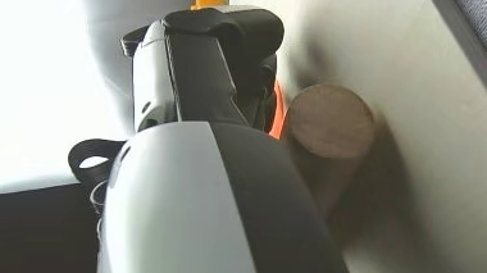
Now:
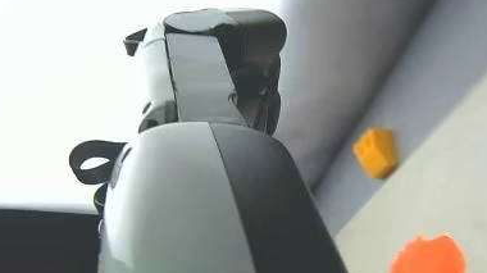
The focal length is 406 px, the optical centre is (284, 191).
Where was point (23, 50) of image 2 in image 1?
out of view
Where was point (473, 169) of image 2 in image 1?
out of view
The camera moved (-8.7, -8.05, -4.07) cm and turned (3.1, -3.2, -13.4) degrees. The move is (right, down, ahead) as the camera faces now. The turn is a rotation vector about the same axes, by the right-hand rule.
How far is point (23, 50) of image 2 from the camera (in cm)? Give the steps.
In image 1: out of view, so can't triangulate
Depth ≈ 33.2 cm
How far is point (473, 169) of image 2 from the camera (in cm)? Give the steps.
In image 1: out of view, so can't triangulate
Depth ≈ 23.3 cm
